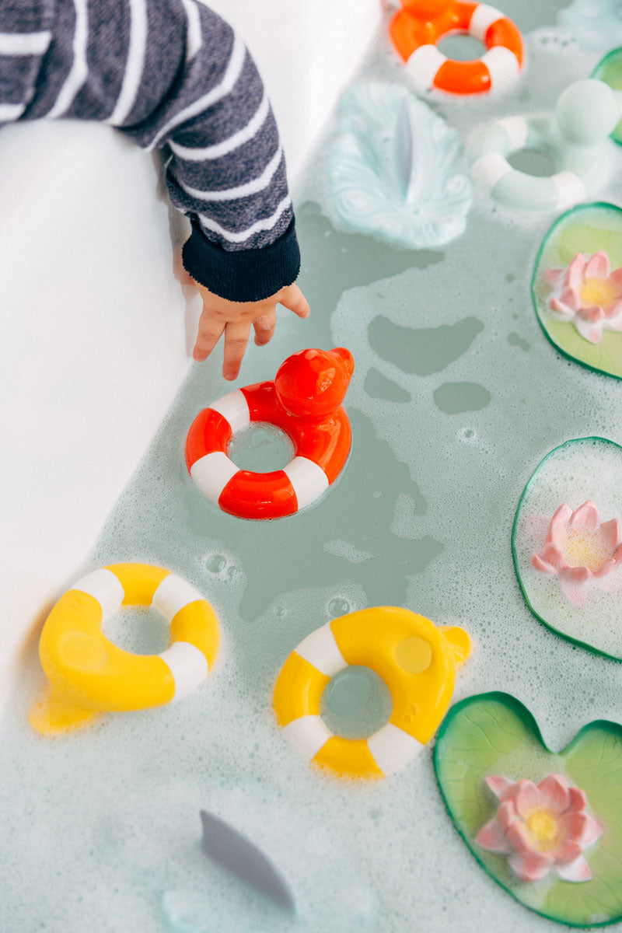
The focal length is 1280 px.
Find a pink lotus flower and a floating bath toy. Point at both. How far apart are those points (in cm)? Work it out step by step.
Pink lotus flower: at (541, 827), depth ~ 60.6 cm
Floating bath toy: at (402, 672), depth ~ 62.5 cm
Difference across the image ~ 9.5 cm
Depth difference = 62.5 - 60.6 = 1.9 cm
Distance = sqrt(difference across the image**2 + depth difference**2) = sqrt(9.5**2 + 1.9**2) = 9.7 cm
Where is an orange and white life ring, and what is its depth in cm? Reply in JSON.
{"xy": [294, 416], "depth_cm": 68.4}
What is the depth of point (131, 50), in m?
0.550
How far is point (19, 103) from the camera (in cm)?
55.1
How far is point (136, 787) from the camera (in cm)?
62.8
